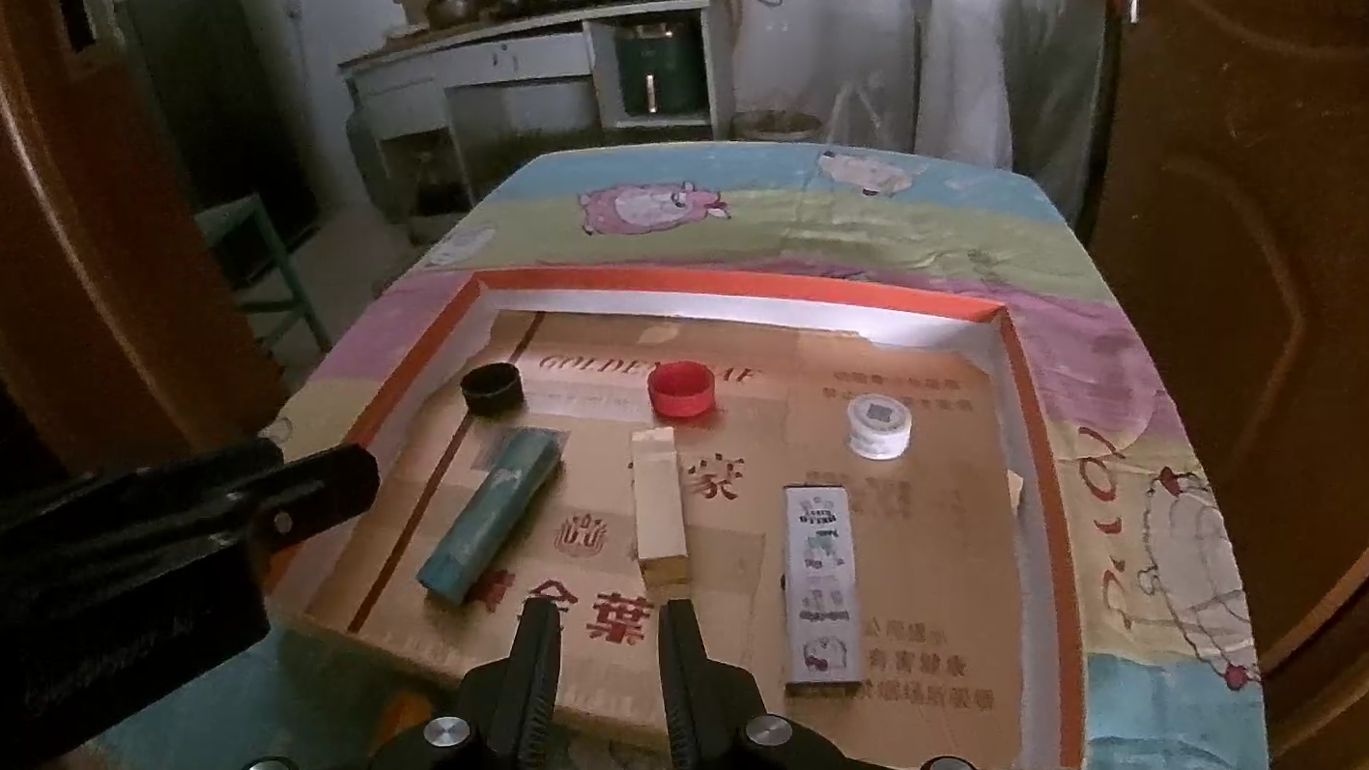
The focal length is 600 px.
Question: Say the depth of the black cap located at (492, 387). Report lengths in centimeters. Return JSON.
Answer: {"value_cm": 28.7}

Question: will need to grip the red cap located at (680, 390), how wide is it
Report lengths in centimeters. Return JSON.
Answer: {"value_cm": 3.0}

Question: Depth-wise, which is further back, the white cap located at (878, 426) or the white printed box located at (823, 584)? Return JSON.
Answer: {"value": "white cap"}

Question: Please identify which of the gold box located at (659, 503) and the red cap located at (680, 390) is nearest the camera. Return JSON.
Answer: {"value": "gold box"}

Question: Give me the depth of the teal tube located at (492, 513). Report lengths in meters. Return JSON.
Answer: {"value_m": 0.232}

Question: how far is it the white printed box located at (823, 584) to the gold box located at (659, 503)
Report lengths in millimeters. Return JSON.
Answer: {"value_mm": 65}

